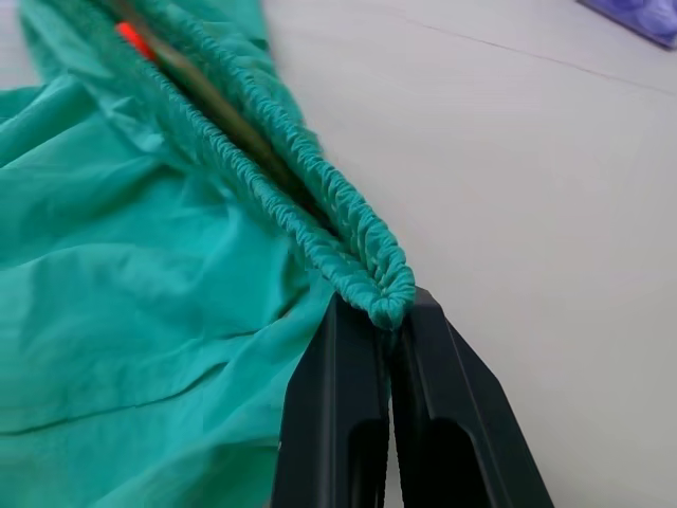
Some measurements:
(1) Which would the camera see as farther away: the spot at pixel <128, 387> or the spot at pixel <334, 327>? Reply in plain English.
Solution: The spot at pixel <128, 387> sits farther back.
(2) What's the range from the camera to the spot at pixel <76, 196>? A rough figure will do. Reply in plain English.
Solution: Maybe 17 cm.
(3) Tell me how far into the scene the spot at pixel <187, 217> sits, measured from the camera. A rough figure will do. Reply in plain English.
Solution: The camera is 17 cm from the spot at pixel <187, 217>.
